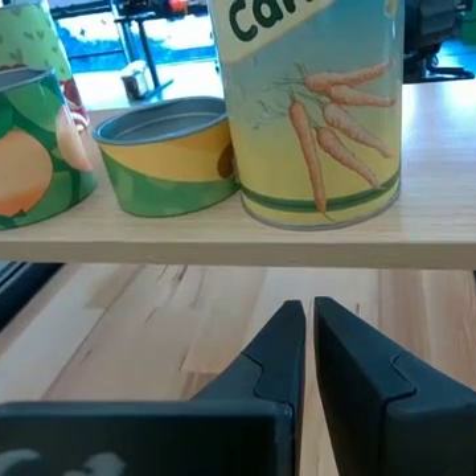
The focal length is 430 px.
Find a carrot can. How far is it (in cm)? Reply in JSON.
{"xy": [310, 52], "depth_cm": 12.3}
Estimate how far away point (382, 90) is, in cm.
13.6
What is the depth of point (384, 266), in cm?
14.4
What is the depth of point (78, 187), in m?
0.201
